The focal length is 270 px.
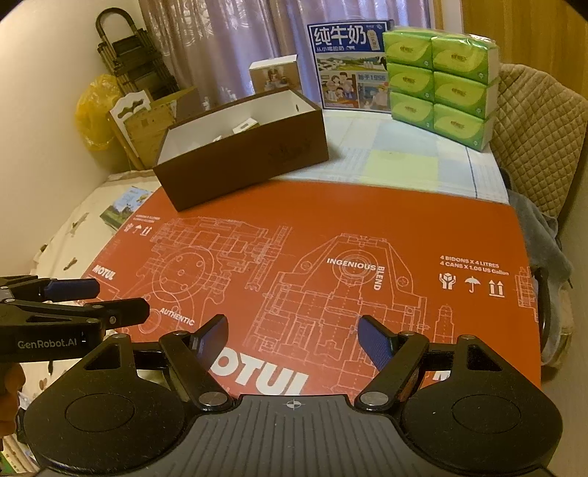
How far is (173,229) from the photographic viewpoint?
49.7 centimetres

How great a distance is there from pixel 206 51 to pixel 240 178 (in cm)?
163.3

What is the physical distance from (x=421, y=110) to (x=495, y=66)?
23.0cm

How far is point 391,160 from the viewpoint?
51.3 cm

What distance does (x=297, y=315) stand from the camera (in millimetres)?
328

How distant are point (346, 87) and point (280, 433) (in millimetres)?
811

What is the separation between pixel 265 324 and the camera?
0.33m

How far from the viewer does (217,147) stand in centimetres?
46.1

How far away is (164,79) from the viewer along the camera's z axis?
1644 millimetres

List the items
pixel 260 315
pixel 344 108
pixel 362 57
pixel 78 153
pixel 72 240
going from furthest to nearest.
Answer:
1. pixel 78 153
2. pixel 72 240
3. pixel 344 108
4. pixel 362 57
5. pixel 260 315

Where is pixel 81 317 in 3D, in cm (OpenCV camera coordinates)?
(-11.6, 3.5, 11.3)

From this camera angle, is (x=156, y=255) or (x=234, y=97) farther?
(x=234, y=97)

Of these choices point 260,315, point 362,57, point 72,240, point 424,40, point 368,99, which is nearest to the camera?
point 260,315

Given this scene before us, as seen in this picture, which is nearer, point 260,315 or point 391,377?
point 391,377

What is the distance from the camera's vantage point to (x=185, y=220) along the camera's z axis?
0.51 metres

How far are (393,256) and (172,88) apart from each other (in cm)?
218.8

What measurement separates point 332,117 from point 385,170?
1.029ft

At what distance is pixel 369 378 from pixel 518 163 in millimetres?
802

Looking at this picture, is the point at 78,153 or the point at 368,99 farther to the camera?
the point at 78,153

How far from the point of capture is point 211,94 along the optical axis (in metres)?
1.74

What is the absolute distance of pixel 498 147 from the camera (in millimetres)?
595

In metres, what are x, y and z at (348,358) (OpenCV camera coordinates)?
(0.058, 0.114, 0.278)

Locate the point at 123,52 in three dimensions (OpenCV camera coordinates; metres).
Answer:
(-1.211, -1.418, 1.252)
